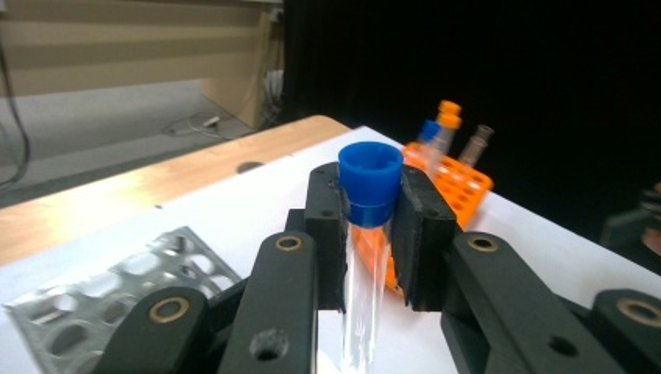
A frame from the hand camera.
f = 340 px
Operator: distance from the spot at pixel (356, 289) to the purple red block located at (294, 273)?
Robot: I can't find the purple red block in this picture.
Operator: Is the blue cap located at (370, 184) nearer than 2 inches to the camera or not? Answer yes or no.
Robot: no
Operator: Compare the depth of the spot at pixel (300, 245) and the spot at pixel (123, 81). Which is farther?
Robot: the spot at pixel (123, 81)
